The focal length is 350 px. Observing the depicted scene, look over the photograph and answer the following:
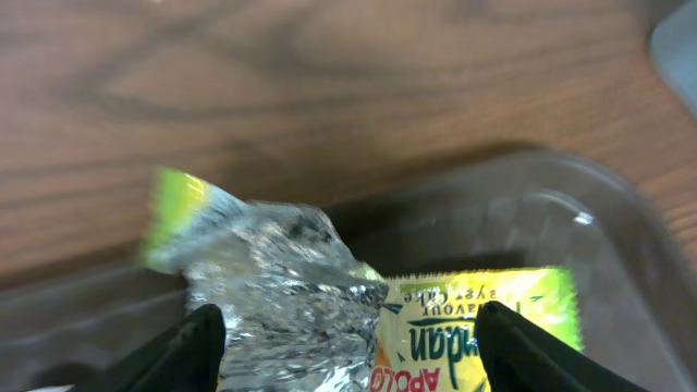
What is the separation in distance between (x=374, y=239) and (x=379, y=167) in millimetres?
34

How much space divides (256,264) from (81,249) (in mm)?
76

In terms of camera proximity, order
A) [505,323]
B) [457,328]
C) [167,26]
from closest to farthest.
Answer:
[505,323]
[457,328]
[167,26]

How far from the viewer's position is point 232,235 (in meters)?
0.121

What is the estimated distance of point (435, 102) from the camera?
0.573 feet

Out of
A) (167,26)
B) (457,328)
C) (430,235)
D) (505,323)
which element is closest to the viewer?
(505,323)

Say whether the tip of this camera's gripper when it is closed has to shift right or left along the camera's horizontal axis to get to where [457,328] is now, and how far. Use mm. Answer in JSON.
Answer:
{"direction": "right", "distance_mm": 37}

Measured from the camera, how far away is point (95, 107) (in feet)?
0.525

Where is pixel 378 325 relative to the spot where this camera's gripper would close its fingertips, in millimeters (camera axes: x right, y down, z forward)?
(10, 10, 24)

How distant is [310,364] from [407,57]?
150mm

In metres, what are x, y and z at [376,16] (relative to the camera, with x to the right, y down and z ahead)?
(0.014, -0.097, 0.191)

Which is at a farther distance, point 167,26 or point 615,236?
point 167,26

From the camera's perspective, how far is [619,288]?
0.146 m

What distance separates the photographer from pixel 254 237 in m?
0.120

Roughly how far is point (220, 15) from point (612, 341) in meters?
0.233

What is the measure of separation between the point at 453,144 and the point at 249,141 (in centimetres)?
9.5

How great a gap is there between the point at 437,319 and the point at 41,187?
167mm

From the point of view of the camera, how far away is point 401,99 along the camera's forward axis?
0.174 meters

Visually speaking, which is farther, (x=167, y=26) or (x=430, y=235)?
(x=167, y=26)

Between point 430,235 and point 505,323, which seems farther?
point 430,235

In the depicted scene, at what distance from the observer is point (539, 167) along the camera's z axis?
0.156 m

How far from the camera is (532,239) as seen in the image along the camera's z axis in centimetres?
15.1

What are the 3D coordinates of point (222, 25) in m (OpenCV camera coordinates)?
(-0.066, -0.088, 0.181)

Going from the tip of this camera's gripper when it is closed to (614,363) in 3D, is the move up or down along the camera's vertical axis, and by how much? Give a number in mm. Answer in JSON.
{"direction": "down", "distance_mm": 31}

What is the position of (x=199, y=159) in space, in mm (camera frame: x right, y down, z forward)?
(-67, -16, 155)

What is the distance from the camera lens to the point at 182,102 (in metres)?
0.164

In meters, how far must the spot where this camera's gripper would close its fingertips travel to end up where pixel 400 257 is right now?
0.053
